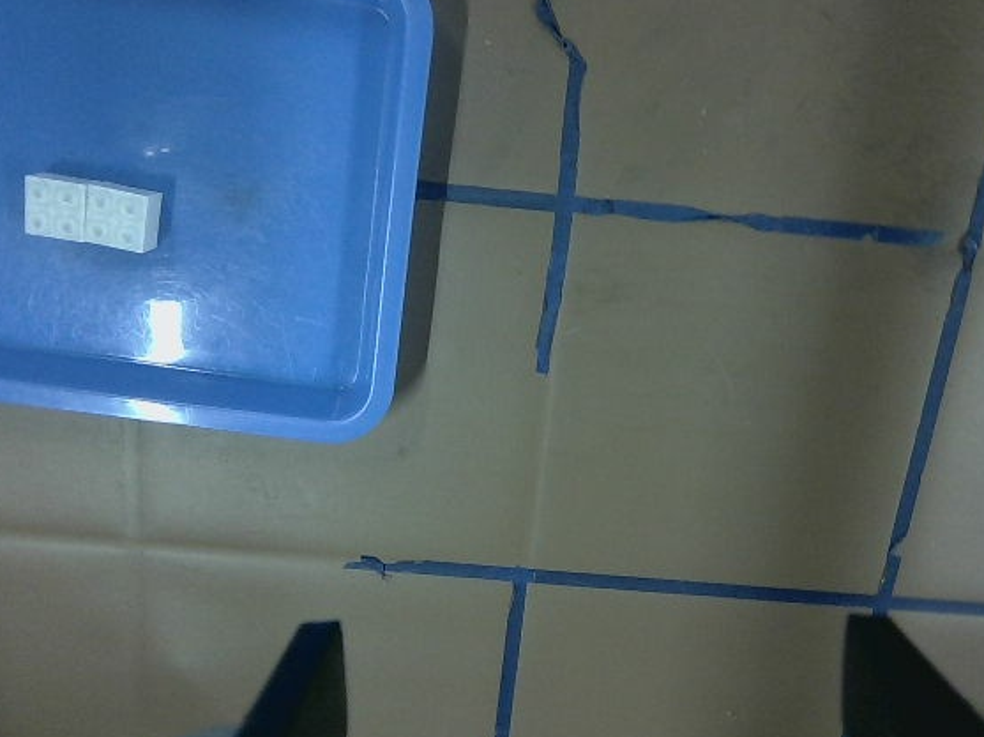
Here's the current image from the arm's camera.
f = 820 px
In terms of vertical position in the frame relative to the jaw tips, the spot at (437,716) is further down.
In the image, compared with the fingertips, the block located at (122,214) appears higher.
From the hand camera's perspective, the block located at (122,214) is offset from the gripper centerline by 9.9 cm up.
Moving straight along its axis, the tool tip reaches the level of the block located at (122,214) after 29.4 cm.
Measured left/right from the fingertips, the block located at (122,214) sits 23.3 cm to the left.
